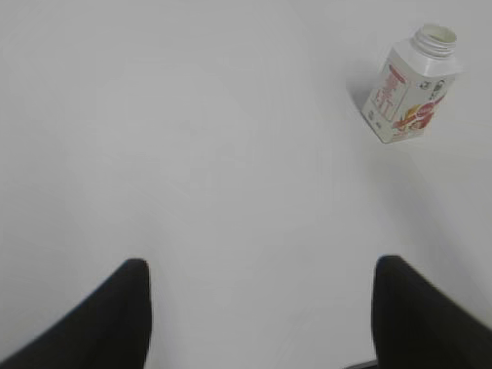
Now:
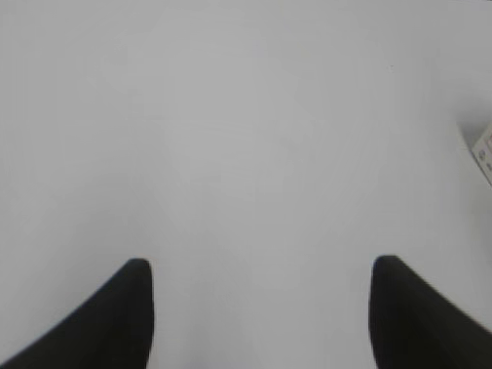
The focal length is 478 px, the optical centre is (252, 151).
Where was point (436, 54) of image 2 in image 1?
[320, 23]
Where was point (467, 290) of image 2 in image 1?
[371, 242]
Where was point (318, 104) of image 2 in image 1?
[213, 85]
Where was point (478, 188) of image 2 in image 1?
[371, 146]
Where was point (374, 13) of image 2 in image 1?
out of view
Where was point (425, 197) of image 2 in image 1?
[325, 162]
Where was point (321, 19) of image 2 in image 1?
out of view
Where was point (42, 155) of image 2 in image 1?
out of view
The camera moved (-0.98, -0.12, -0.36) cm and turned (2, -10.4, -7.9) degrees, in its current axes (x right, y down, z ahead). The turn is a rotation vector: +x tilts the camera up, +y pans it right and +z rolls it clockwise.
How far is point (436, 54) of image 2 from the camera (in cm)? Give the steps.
Match in image 1: (320, 23)
Lens distortion: small
Without the rotation = (320, 23) rotated by (-2, 10.4, 7.9) degrees = (427, 52)
Shift in x = 427 - 436 = -9 px, too small to triangulate
Depth ≈ 55.2 cm
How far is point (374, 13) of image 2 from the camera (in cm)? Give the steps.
Match in image 1: out of view, so can't triangulate
Depth ≈ 59.8 cm
